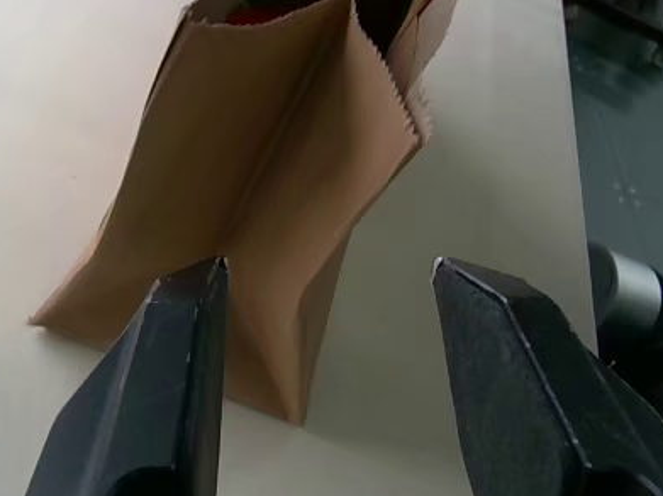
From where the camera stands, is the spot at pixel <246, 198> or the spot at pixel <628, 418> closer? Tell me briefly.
The closer one is the spot at pixel <628, 418>.
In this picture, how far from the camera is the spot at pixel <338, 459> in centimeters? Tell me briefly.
I'd say 23 cm.
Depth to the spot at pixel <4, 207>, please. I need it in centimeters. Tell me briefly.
It's 25 cm away.
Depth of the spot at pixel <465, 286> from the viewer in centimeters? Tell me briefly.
It's roughly 9 cm from the lens.
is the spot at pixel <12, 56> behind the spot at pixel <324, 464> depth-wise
Yep.
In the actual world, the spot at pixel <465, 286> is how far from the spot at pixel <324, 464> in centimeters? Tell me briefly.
My estimate is 15 cm.
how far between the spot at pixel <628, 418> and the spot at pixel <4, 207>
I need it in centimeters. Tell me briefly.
approx 24 cm
